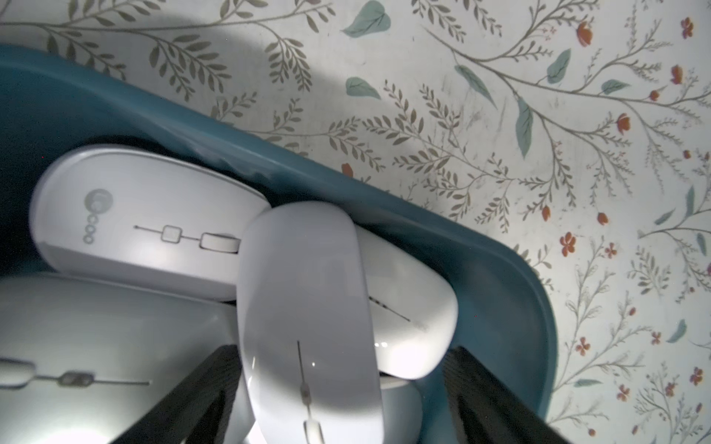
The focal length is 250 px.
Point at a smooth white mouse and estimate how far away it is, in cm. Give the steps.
Location: (307, 300)
Endpoints: (239, 337), (370, 319)
Apparent span = sqrt((370 - 239)^2 + (337 - 319)^2) = 132 px
Real span ≈ 5.0 cm
Distance from the camera = focal length * real span / apparent span = 250 * 5.0 / 132 = 9.5 cm
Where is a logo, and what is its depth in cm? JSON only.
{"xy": [99, 201], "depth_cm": 9.8}
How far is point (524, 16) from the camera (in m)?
0.18
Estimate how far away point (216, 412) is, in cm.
8.2
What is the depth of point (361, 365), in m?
0.09
